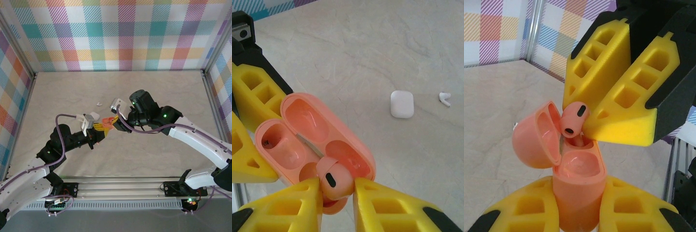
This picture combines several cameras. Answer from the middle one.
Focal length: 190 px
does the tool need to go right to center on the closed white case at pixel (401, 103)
Yes
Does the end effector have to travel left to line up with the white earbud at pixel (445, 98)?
No
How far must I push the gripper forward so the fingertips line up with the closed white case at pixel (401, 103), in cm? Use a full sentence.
The forward distance from the fingertips along the gripper's pointing direction to the closed white case at pixel (401, 103) is 28.2 centimetres.
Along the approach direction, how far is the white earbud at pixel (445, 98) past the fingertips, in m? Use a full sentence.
Along the gripper's pointing direction, the white earbud at pixel (445, 98) lies ahead of the fingertips by 0.297 metres.
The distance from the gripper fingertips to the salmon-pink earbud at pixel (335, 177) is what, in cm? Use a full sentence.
From the fingertips, the distance to the salmon-pink earbud at pixel (335, 177) comes to 1.1 centimetres.
